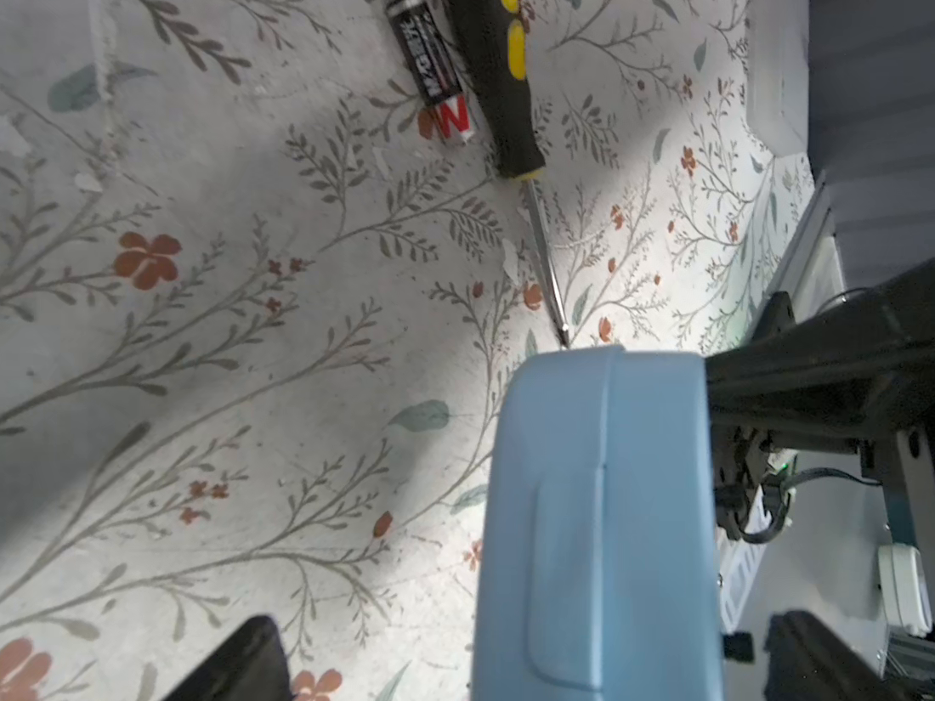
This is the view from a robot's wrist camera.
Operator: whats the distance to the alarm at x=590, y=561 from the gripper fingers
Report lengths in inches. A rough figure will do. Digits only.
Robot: 1
